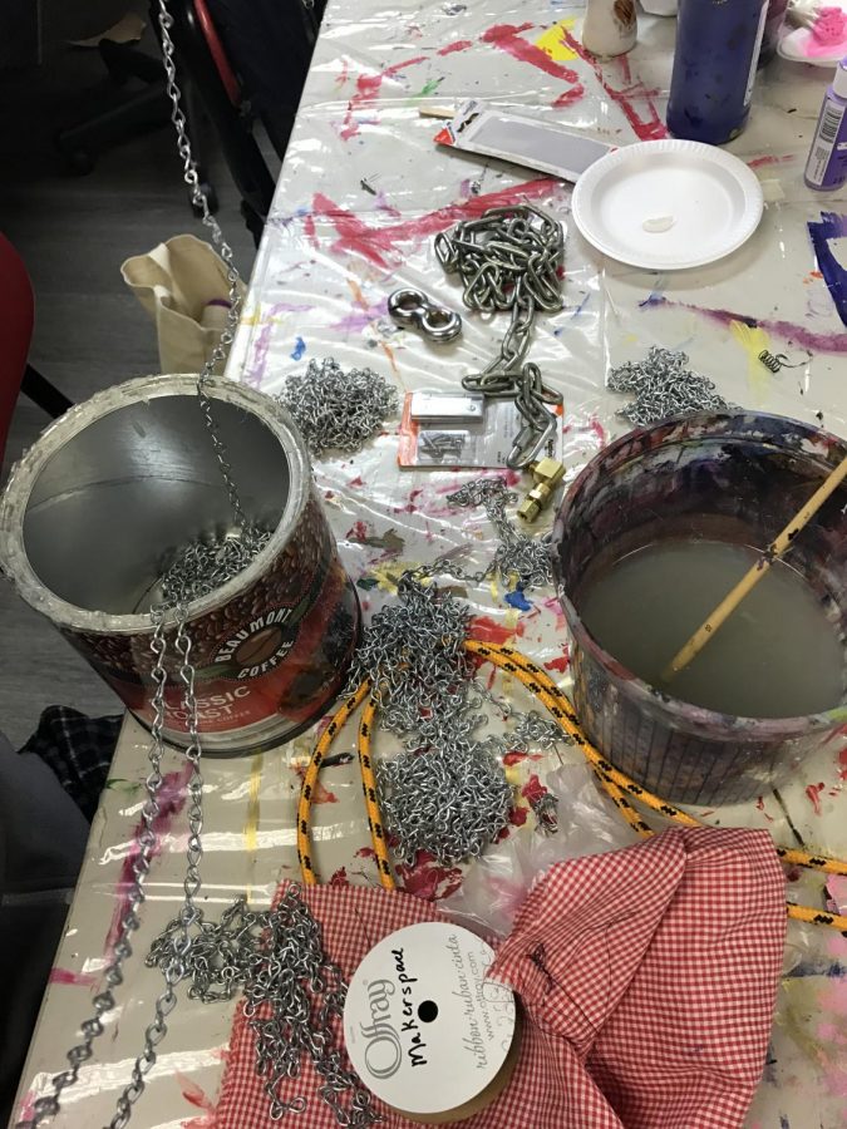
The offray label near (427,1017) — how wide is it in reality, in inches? about 4.1 in
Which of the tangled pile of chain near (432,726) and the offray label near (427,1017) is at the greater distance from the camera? the tangled pile of chain
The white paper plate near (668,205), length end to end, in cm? about 15.5 cm
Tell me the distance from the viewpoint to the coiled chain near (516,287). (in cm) about 87.2 cm
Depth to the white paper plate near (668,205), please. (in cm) about 90.4 cm
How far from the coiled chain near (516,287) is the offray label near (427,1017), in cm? about 54.6 cm
